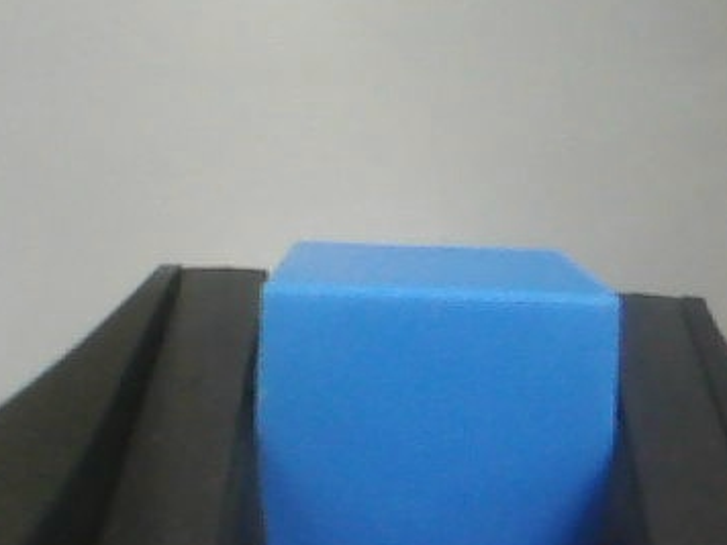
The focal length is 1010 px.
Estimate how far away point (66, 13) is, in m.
1.64
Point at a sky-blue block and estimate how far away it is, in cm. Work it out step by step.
Position in the image: (438, 382)
Endpoints: (260, 443), (609, 455)
Apparent span = √((609 − 260)² + (455 − 443)²) = 349 px
True span ≈ 3.4 cm
Depth = focal length × true span / apparent span = 1010 × 3.4 / 349 = 9.8 cm
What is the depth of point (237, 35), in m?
1.67
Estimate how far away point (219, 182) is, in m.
1.38
